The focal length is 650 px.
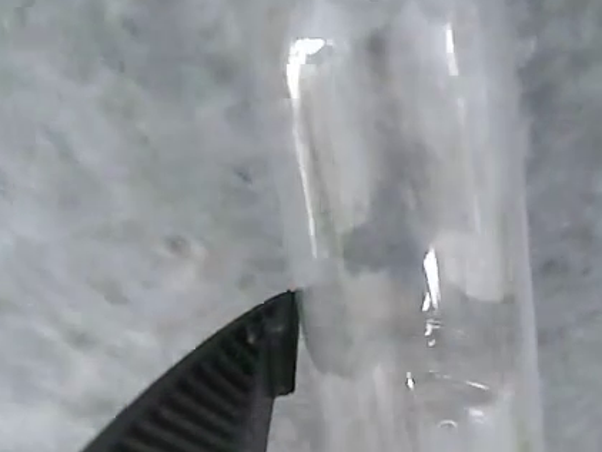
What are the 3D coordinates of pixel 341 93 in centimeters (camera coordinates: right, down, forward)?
(0.7, -2.4, 11.8)

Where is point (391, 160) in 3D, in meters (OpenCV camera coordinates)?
(0.017, -0.012, 0.121)

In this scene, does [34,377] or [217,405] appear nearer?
[217,405]

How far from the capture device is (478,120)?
0.389ft

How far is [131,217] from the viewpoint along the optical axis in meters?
0.14

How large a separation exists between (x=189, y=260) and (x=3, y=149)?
0.04m

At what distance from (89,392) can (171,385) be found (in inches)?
2.56

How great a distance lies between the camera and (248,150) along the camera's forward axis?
0.436 feet

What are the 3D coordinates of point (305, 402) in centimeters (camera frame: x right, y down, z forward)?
(0.1, 3.9, 14.6)

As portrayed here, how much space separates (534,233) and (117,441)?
0.284 ft

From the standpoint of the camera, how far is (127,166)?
5.41 inches

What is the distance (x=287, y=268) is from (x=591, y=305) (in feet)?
0.21

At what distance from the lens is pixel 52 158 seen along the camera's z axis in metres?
0.14

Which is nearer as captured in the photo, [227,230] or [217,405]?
[217,405]

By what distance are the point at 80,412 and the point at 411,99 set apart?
0.11m

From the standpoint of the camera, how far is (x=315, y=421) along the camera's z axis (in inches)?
5.85

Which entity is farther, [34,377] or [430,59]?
[34,377]

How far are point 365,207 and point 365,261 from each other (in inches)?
0.45

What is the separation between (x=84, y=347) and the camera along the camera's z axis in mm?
153

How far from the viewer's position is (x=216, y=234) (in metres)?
0.14

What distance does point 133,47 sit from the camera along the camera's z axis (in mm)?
129
